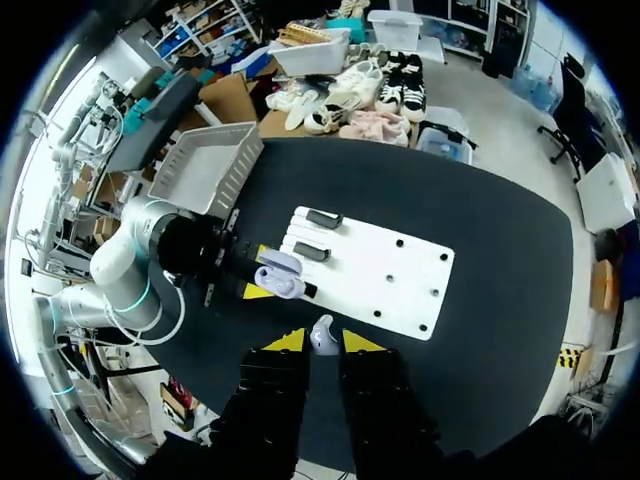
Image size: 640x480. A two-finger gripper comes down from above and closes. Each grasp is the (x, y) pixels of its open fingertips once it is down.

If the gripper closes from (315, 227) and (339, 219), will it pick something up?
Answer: No

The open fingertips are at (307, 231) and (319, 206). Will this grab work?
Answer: Yes

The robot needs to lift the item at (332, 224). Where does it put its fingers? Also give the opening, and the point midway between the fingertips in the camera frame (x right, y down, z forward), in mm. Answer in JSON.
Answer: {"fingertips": [[322, 233], [330, 212]], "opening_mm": 40, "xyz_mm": [4, -49, 368]}

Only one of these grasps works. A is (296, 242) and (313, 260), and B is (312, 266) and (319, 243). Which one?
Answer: B

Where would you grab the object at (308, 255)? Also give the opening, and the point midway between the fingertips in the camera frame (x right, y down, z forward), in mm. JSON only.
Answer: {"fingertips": [[310, 266], [319, 243]], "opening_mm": 41, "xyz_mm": [-16, 6, 359]}

